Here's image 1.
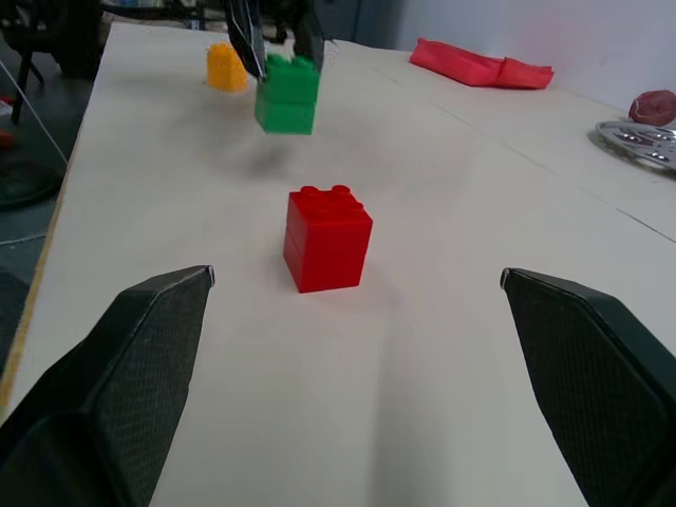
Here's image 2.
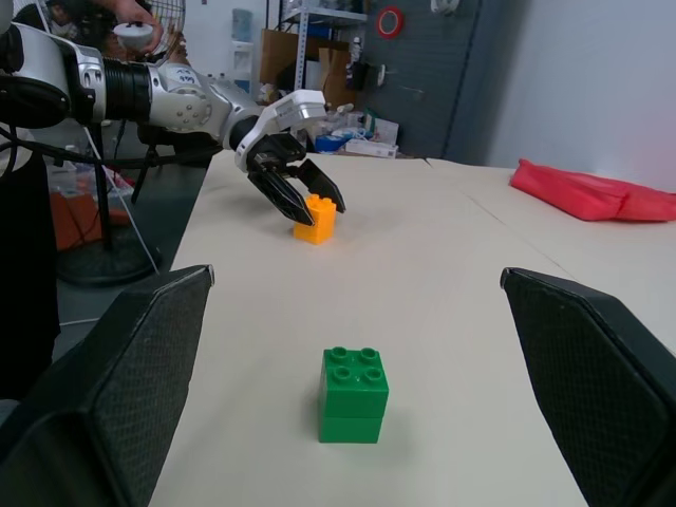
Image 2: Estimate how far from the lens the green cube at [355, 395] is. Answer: approximately 19.5 centimetres
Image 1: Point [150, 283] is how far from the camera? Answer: approximately 8.0 centimetres
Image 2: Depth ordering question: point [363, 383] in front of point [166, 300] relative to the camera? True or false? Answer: false
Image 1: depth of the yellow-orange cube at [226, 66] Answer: approximately 41.8 centimetres
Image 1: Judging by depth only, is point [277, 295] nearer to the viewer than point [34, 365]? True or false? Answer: false
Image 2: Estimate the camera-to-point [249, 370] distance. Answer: approximately 24.8 centimetres
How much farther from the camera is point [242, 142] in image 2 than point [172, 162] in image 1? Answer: 14.4 centimetres
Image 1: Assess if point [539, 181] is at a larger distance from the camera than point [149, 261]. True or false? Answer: true
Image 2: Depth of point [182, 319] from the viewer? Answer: approximately 8.1 centimetres
